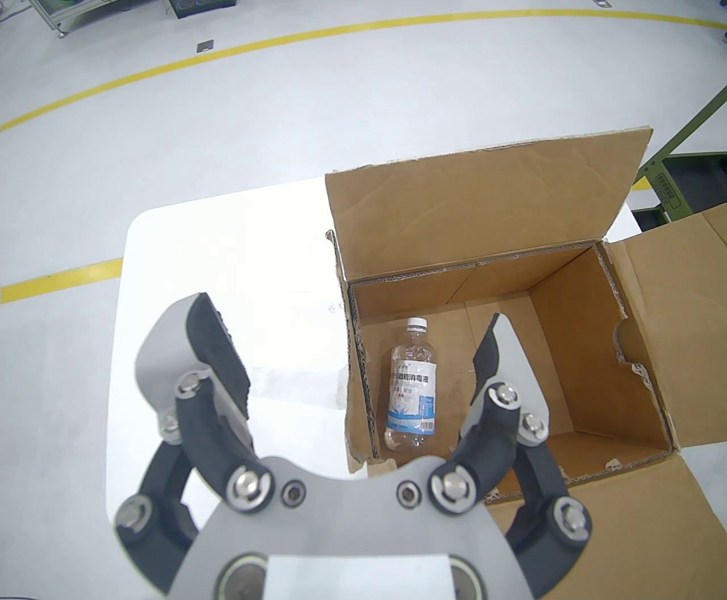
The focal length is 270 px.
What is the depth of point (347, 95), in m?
1.450
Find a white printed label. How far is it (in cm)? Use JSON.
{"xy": [412, 396], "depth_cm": 35.4}
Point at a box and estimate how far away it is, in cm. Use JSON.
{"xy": [622, 332], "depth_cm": 29.0}
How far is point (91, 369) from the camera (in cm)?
107.1
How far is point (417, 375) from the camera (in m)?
0.361
